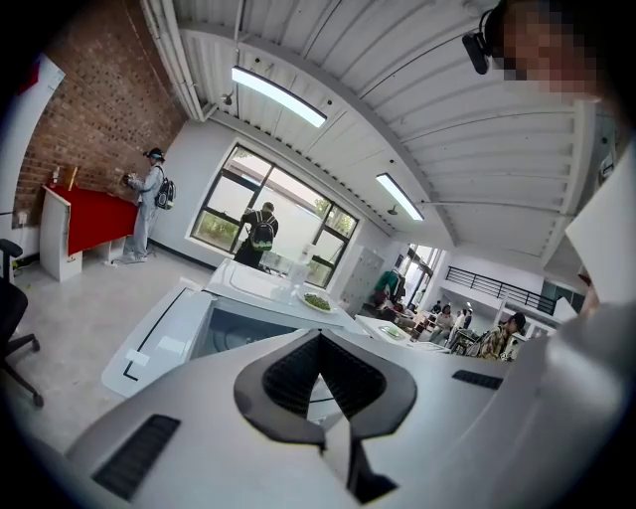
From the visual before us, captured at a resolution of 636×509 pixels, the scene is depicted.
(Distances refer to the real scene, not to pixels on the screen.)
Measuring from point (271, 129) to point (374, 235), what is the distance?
139.50 inches

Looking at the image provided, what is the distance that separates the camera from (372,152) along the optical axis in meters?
1.903

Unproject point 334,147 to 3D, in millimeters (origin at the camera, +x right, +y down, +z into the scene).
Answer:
(279, -1822, 2169)

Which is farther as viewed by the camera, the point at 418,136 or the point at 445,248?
the point at 445,248

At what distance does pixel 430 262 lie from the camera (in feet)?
17.428

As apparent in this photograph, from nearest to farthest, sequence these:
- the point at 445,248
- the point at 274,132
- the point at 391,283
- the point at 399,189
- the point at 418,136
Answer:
the point at 418,136, the point at 399,189, the point at 274,132, the point at 445,248, the point at 391,283

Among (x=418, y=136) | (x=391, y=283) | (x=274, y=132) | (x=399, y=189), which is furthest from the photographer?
(x=391, y=283)

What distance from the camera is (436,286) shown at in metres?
5.418

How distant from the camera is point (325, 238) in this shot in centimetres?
387.2

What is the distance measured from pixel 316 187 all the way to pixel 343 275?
7.358ft

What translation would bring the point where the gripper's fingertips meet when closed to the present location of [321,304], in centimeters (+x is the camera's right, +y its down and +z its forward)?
(0.4, 9.7, 35.2)

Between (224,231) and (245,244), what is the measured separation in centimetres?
113.2

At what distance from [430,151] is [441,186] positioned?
668 millimetres

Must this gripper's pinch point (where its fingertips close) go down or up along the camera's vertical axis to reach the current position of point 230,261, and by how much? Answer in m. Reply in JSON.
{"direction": "up", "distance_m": 0.037}

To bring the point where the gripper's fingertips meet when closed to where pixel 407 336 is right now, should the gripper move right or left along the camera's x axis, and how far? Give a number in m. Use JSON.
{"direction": "right", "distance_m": 1.090}

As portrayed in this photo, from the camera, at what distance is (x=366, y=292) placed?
152.28 inches

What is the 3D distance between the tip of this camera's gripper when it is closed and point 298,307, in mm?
299

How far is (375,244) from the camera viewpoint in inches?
164.02

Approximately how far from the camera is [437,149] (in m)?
1.260

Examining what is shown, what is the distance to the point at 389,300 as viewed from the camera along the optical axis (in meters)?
4.215

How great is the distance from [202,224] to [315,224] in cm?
255.7

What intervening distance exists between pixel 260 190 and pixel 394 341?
136.16 inches

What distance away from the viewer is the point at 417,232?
3584mm

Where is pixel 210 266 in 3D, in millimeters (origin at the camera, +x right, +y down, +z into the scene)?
(-2187, 200, 2685)

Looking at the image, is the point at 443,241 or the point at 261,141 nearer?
the point at 261,141

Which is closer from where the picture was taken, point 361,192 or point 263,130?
point 263,130

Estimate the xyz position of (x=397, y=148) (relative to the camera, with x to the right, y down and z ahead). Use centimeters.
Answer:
(95.5, -130.9, 145.6)
